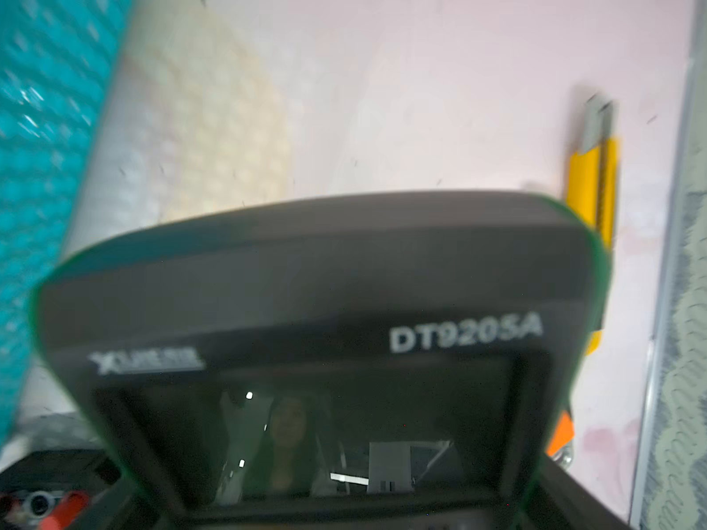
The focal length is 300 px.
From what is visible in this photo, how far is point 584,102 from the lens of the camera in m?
0.199

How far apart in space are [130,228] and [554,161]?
0.873 feet

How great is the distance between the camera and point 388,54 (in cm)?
16.9

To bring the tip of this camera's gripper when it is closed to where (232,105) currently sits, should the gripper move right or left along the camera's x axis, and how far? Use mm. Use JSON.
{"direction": "left", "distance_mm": 63}

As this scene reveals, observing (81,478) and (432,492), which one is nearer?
(432,492)

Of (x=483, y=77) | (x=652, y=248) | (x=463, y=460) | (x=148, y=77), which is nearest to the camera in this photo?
(x=463, y=460)

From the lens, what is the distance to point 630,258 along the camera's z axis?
0.230m

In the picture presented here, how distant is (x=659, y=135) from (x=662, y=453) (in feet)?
0.982

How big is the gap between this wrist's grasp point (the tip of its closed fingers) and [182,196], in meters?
0.142

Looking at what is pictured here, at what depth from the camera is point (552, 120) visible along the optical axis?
0.646ft

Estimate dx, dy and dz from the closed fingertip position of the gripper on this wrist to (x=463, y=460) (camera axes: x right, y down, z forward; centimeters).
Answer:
(2.6, -1.2, -3.4)

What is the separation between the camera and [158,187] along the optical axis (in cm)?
15.9

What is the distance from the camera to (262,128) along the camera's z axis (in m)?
0.164

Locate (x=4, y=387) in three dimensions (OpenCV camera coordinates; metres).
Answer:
(-0.185, 0.061, 0.150)

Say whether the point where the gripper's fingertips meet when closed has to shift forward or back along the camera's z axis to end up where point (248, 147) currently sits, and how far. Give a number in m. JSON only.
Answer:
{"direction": "forward", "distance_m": 0.068}

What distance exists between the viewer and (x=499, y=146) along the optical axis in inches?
7.62

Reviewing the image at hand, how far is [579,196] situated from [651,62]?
0.100m

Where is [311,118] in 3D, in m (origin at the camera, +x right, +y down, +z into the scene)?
(-0.024, -0.079, 0.168)

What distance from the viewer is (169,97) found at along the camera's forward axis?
0.152 meters

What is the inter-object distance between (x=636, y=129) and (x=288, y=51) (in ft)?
0.772

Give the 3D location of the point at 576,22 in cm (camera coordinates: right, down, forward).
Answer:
(13.8, -14.0, 18.8)

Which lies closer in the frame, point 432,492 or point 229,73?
point 432,492

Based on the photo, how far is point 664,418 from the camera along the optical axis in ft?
1.025

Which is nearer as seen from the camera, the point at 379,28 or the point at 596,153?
the point at 379,28

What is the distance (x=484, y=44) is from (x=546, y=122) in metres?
0.062

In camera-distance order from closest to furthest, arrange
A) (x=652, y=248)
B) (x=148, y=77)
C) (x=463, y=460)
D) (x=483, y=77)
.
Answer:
(x=463, y=460) < (x=148, y=77) < (x=483, y=77) < (x=652, y=248)

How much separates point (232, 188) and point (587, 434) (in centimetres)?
32.1
